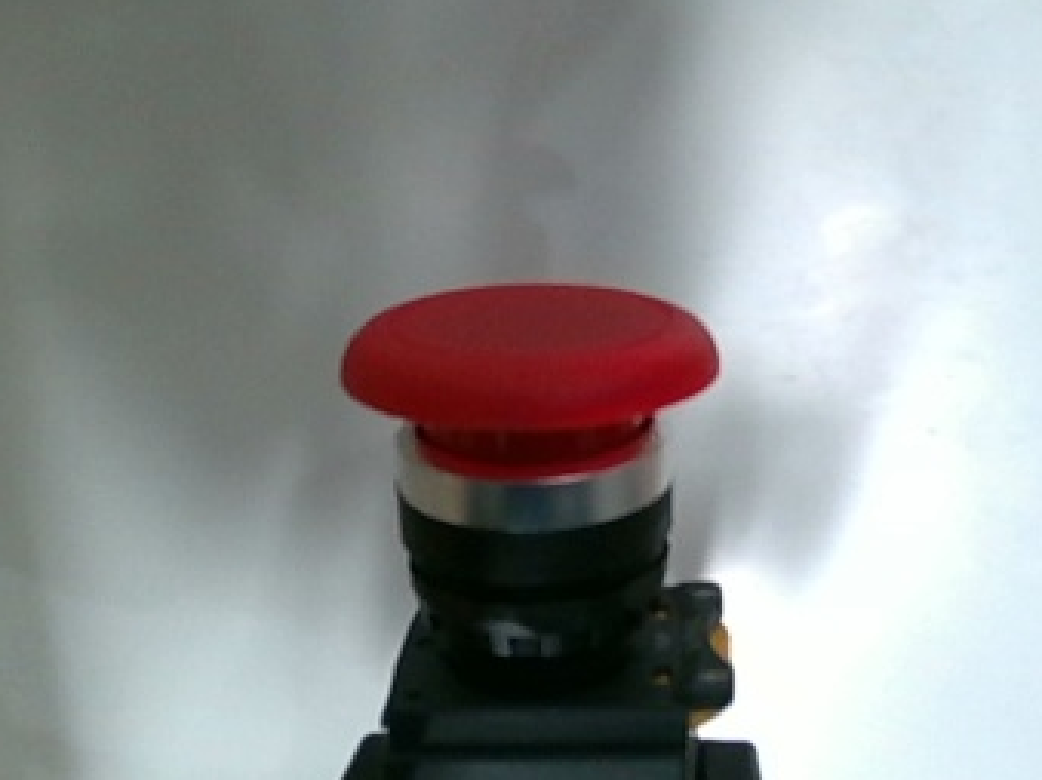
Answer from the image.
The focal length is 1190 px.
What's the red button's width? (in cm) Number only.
3.9

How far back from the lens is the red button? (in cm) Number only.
12.0

